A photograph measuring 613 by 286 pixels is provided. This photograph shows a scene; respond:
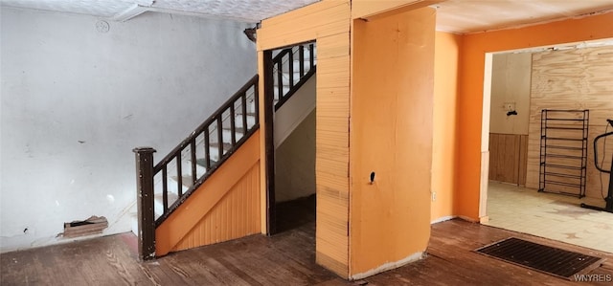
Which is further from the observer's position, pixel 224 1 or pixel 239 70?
pixel 239 70

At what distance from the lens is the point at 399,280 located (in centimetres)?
349

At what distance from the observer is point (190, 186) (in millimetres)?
4422

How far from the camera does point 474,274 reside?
3623 millimetres

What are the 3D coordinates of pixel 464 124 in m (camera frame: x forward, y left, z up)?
(5.25, -2.02, 0.23)

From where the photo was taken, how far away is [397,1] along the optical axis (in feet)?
9.30

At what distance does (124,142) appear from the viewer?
4668mm

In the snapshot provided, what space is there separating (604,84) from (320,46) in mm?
5186

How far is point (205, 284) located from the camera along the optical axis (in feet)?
11.2

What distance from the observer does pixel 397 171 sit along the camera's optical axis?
3.70 metres

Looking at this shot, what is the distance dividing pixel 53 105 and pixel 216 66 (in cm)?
186

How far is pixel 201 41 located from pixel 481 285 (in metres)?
4.03

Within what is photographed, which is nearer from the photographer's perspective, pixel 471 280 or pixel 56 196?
pixel 471 280

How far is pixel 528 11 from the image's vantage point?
3871 mm

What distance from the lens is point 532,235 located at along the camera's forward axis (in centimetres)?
473

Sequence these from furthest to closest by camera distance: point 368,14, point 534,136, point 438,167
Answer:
1. point 534,136
2. point 438,167
3. point 368,14

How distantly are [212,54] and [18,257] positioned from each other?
9.81 ft

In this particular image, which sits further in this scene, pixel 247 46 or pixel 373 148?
pixel 247 46

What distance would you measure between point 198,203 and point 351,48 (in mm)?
2206

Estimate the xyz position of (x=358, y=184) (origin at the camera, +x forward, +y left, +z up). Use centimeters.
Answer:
(342, -44, -34)

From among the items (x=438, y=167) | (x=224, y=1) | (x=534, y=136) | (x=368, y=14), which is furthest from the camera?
(x=534, y=136)

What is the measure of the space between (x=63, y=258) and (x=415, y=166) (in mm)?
3479

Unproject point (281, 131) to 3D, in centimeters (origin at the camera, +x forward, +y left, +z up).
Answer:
(474, 29, 13)
